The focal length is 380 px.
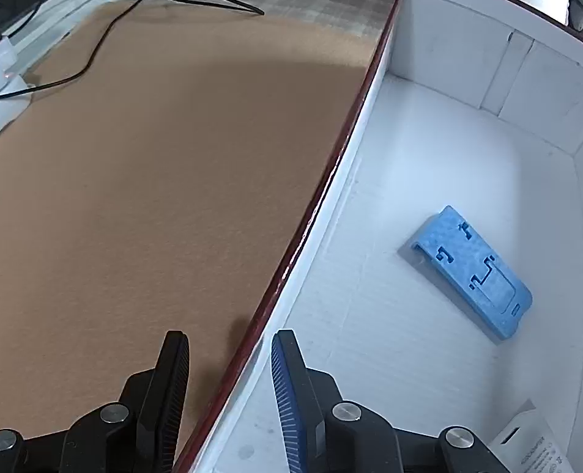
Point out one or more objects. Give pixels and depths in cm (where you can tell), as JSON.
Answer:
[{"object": "blue plastic phone stand", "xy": [470, 270], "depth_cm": 18.6}, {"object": "white printed card", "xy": [538, 456]}]

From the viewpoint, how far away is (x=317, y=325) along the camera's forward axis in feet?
0.570

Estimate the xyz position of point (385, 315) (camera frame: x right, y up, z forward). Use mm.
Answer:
(47, -38, 179)

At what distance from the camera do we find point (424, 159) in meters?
0.232

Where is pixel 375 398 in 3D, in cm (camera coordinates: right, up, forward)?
(4.1, -7.3, 15.8)

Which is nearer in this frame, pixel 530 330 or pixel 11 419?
pixel 11 419

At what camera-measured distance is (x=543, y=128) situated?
0.252m

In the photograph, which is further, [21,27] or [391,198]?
[21,27]

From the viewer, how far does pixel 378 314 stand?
0.586 feet

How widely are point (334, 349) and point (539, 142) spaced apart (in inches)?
9.70

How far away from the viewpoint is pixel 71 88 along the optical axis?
10.15 inches

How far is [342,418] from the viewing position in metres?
0.076

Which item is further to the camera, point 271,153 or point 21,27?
point 21,27

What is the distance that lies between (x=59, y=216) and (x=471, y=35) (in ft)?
0.998

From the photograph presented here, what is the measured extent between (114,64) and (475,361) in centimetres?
34.1

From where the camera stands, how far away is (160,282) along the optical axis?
0.180 m

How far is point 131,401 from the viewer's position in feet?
0.261

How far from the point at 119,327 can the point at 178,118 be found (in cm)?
14.7
